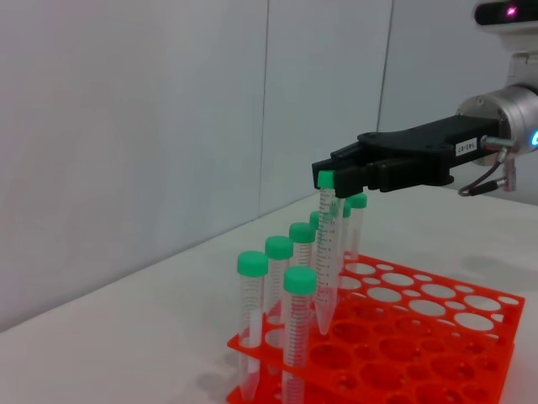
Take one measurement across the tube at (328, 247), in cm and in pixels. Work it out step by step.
Real span ≈ 12.1 cm
Edge pixels: (327, 332), (330, 171)
Apparent span = √((330 − 327)² + (332 − 171)²) = 161 px
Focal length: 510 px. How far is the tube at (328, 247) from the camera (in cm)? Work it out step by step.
Distance = focal length × real span / apparent span = 510 × 12.1 / 161 = 38.3 cm
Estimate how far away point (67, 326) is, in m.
0.464
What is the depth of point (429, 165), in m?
0.371
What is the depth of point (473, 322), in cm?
49.1
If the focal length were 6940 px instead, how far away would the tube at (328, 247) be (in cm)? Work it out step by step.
Distance = focal length × real span / apparent span = 6940 × 12.1 / 161 = 521.6 cm
